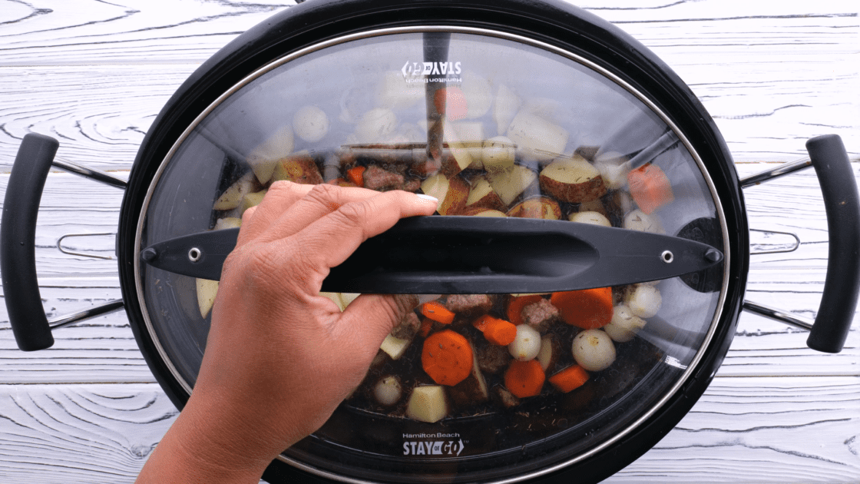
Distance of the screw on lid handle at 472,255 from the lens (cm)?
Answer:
Approx. 31.6 cm.
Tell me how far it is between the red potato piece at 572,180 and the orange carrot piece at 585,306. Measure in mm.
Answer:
Approx. 78 mm.
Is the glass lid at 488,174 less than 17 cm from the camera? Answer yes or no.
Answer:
No.
